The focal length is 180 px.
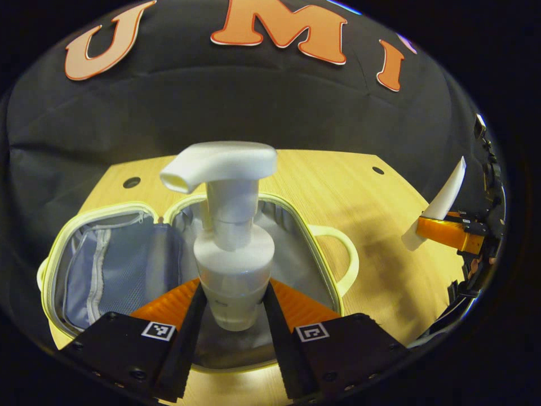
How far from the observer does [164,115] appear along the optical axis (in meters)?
0.39

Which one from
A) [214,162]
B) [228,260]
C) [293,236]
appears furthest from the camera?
[293,236]

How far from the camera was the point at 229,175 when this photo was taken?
0.07 m

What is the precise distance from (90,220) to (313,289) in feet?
1.41

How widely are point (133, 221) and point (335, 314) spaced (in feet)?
1.13

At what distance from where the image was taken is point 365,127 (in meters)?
0.62

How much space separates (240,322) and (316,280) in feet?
0.48

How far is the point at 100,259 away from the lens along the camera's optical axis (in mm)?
181

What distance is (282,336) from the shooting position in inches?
2.60

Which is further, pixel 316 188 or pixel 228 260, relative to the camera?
pixel 316 188

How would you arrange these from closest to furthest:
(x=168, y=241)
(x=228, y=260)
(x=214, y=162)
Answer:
(x=214, y=162)
(x=228, y=260)
(x=168, y=241)

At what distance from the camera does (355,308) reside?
24.8cm

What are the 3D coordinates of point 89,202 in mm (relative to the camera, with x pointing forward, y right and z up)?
(315, -503, 7)

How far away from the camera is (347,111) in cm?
54.2

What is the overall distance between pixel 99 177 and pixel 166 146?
332mm

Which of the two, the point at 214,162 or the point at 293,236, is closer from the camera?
the point at 214,162

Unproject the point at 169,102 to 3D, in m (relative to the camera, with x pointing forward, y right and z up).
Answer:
(0.361, -0.256, 0.316)

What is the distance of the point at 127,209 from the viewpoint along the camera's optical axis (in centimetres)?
25.7

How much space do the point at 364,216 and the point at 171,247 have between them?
45.6 cm

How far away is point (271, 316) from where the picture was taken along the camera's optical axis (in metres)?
0.09

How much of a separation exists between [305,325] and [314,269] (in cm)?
18.7

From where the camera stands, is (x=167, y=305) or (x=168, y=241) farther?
(x=168, y=241)

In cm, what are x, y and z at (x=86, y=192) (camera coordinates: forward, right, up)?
(43.3, -71.9, 5.8)
